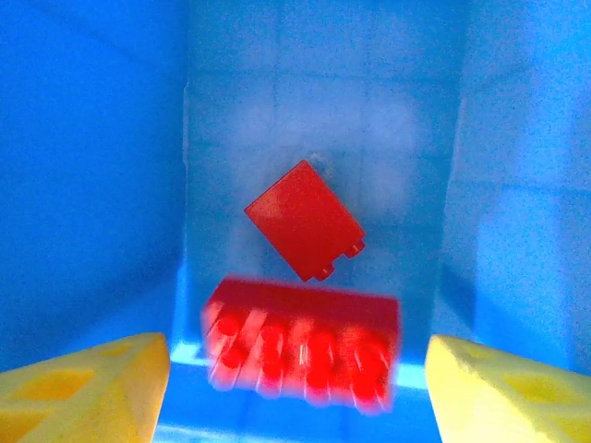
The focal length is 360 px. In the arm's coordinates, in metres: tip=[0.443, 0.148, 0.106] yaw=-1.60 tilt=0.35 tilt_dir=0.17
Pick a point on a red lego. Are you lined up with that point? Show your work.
Red lego: at (298, 214)
Where the gripper would land: (302, 329)
Gap right in the picture ≈ -0.004 m
Gap up in the picture ≈ 0.031 m
Picture right, in the arm's axes = (cos(yaw), sin(yaw)) = (cos(-1.60), sin(-1.60)) = (-0.029, -1.000)
Picture up, in the arm's axes = (-sin(yaw), cos(yaw)) = (1.000, -0.029)
Move = gap right · picture right + gap up · picture up = -0.004 · (-0.029, -1.000) + 0.031 · (1.000, -0.029) = (0.031, 0.003) m
New position = tip + move = (0.443, 0.148) + (0.031, 0.003) = (0.474, 0.151) m
Distance to move = √(0.031² + 0.003²) = 0.031 m
Lined up (within 0.02 m)? 0.031 ≥ 0.02, so no
